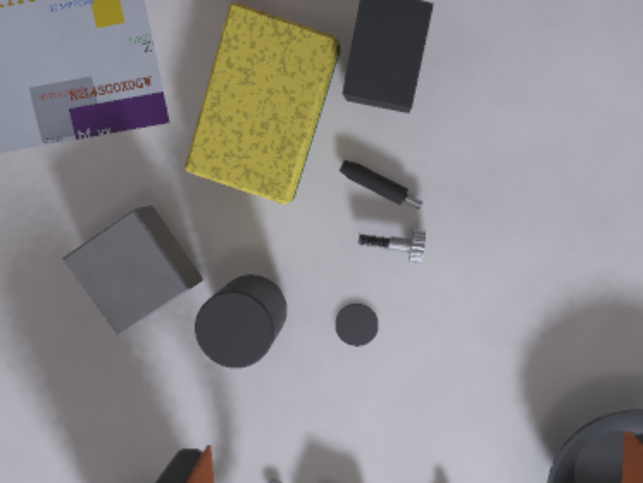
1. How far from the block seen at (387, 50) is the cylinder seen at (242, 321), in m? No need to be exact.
Taking depth into account, the cylinder seen at (242, 321) and the block seen at (387, 50) are 0.15 m apart.
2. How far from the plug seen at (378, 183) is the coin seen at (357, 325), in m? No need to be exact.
Taking depth into account, the coin seen at (357, 325) and the plug seen at (378, 183) are 0.08 m apart.
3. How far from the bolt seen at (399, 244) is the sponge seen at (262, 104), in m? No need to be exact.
Taking depth into account, the sponge seen at (262, 104) and the bolt seen at (399, 244) are 0.10 m apart.
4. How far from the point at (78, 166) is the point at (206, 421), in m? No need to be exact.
Taking depth into account, the point at (206, 421) and the point at (78, 166) are 0.17 m apart.
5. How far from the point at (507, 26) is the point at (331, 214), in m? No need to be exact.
Taking depth into account, the point at (331, 214) and the point at (507, 26) are 0.14 m apart.
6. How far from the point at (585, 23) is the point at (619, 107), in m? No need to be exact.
Taking depth into account, the point at (619, 107) and the point at (585, 23) are 0.05 m apart.
